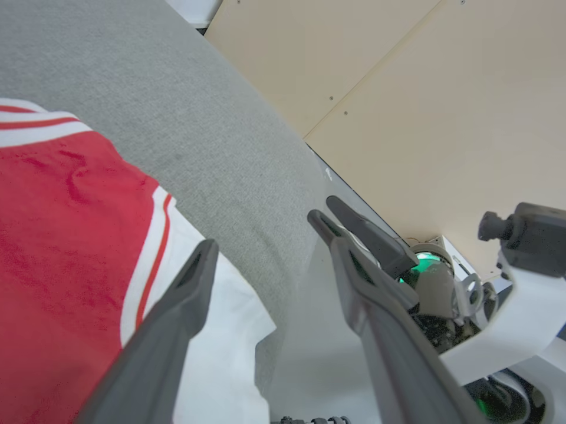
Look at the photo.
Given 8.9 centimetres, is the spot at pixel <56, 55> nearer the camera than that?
No.
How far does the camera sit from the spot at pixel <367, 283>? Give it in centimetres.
Approximately 8.1 centimetres.
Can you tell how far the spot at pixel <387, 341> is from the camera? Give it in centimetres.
6.7 centimetres from the camera.
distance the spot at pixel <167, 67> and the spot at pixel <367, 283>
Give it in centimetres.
I'd say 29.7 centimetres.
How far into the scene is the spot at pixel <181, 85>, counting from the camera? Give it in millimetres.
I'd estimate 281 millimetres.
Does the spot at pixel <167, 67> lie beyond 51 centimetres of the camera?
No.
